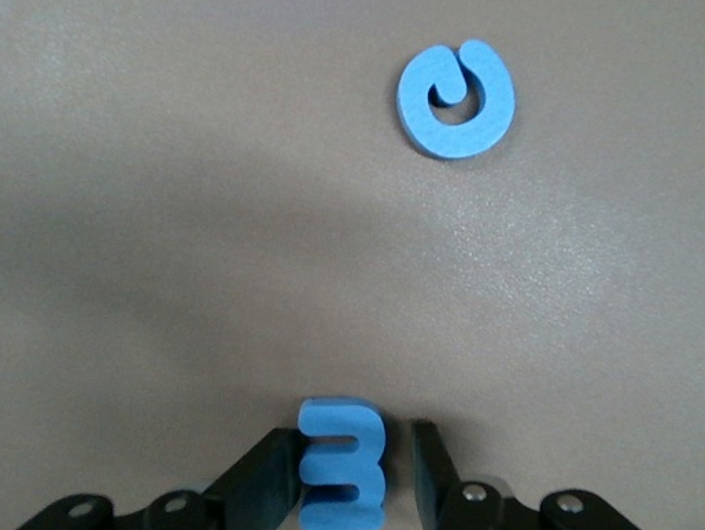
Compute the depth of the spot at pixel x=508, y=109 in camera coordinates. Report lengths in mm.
Roughly 143 millimetres from the viewpoint.
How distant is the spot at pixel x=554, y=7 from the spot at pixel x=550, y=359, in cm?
They're about 10.2 centimetres apart.
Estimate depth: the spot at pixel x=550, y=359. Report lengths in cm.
Depth: 15.3 centimetres.
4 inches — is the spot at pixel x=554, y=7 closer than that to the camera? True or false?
false
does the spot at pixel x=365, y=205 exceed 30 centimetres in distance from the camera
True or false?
false
